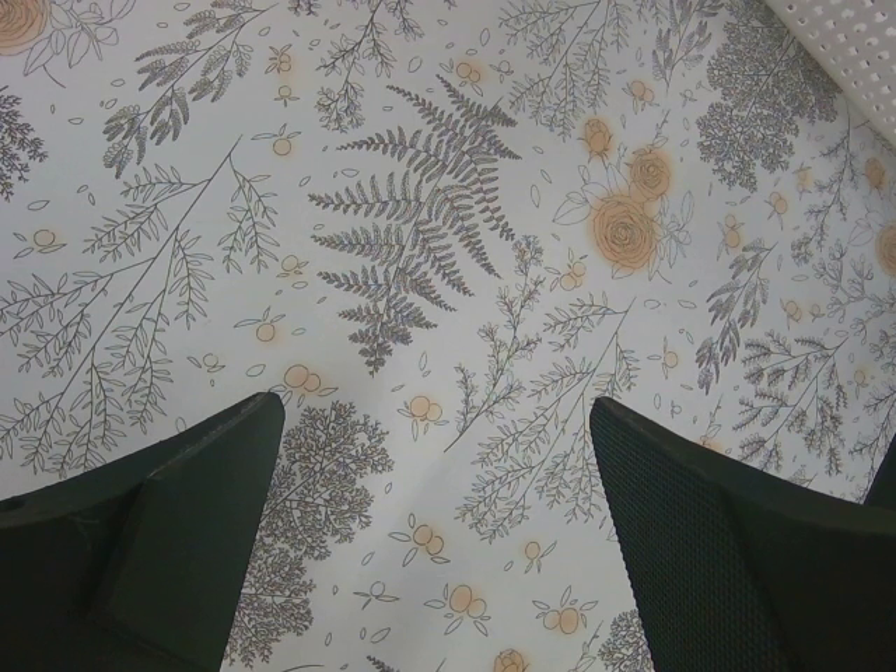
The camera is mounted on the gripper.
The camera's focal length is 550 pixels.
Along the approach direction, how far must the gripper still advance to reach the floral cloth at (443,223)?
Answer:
About 14.2 cm along the axis.
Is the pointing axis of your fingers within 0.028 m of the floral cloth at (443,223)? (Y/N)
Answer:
N
